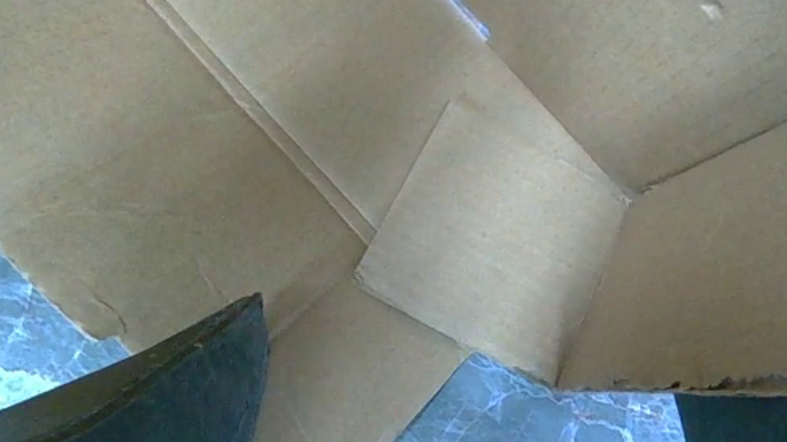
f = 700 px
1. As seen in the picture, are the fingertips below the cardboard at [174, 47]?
yes
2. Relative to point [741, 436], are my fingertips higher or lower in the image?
higher
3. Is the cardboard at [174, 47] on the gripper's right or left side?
left
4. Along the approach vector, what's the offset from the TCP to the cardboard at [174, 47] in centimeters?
roughly 6.2 cm
